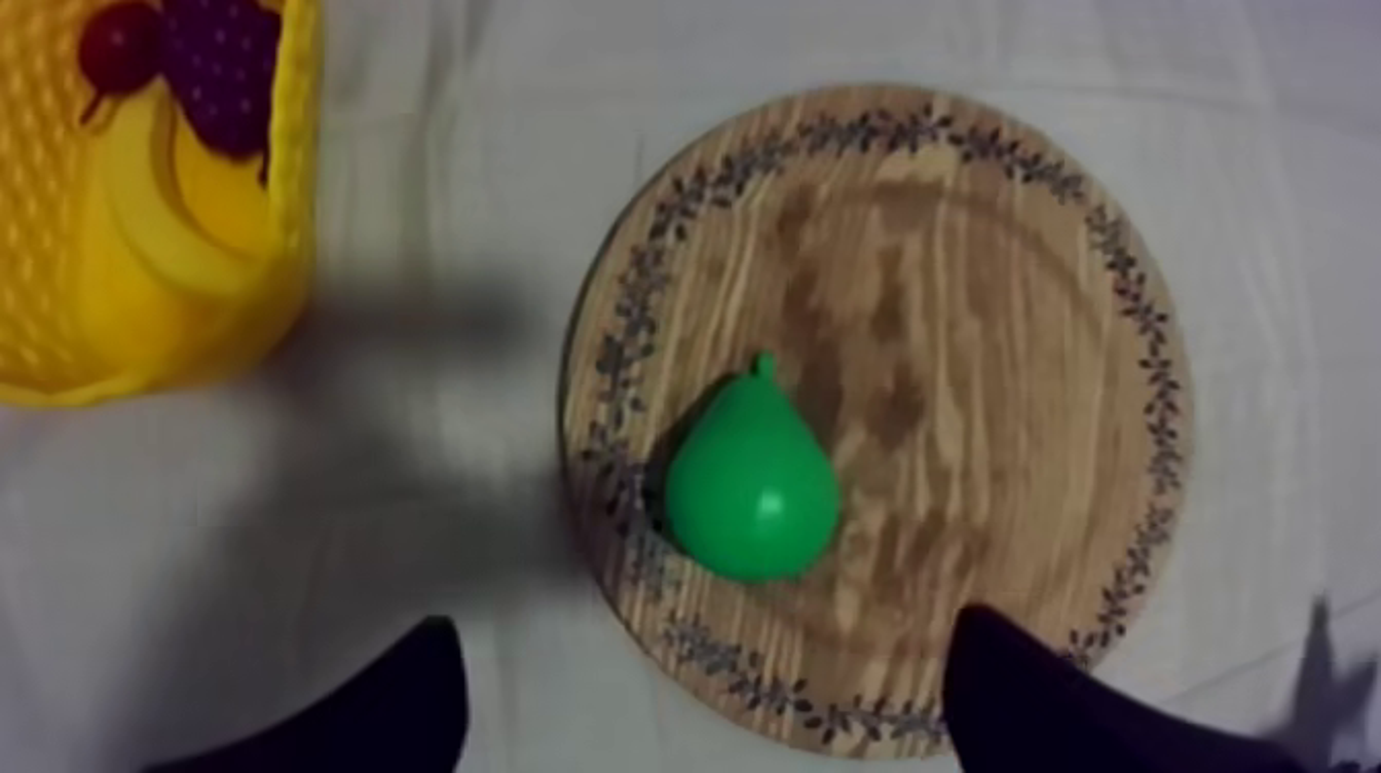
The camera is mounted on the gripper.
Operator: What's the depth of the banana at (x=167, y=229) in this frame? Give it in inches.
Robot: 12.4
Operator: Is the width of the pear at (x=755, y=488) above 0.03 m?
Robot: yes
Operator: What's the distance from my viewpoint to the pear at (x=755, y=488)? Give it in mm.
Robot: 320
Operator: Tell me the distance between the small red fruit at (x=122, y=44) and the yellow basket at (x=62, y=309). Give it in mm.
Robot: 136
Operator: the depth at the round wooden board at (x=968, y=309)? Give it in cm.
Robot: 38.6
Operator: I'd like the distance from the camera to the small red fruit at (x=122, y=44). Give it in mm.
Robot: 290
